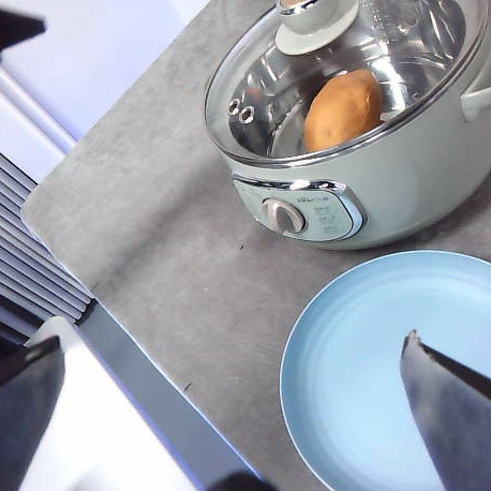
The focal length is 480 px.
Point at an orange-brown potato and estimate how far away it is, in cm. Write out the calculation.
Pixel: (344, 107)
Endpoints: (303, 126), (379, 91)
Size in pixels = √((379 − 303)² + (126 − 91)²) = 84 px
Real size ≈ 7.1 cm
Depth = focal length × real size ÷ size in pixels = 480 × 7.1 ÷ 84 = 40.6 cm
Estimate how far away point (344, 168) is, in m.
0.347
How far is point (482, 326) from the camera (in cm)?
35.4
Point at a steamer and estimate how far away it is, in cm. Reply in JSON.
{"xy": [419, 172], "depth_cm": 35.6}
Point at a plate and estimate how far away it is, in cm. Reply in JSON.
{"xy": [366, 370], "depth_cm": 38.0}
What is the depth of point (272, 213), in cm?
39.6
